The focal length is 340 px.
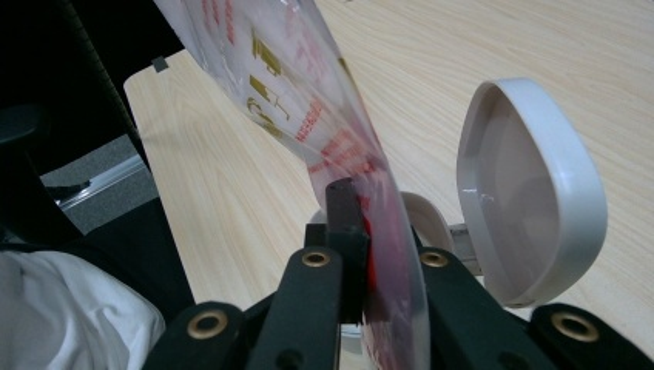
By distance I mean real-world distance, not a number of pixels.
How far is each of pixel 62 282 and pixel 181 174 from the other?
15.8 cm

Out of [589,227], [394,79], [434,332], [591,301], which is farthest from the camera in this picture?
[394,79]

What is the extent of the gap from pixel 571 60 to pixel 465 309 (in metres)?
0.418

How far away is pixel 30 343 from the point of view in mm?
283

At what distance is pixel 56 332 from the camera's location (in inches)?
11.72

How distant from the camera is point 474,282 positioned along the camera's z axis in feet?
0.224

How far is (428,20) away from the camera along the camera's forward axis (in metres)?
0.461

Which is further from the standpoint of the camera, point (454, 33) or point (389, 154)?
point (454, 33)

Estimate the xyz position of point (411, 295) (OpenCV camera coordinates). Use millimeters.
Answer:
(16, 21, 64)

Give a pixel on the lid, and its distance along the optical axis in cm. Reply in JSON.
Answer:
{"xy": [532, 188], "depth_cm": 10.5}

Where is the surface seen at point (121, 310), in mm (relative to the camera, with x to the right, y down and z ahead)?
(-206, 126, 334)

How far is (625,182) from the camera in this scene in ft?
0.883

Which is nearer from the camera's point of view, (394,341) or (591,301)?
(394,341)

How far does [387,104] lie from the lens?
379 mm

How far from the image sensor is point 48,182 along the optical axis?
4.555 ft

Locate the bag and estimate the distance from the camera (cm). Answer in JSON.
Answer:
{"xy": [394, 262], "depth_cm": 7.1}

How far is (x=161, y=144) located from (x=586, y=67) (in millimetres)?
495

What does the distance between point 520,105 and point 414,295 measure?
0.248 feet

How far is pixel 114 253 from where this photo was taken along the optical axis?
417mm
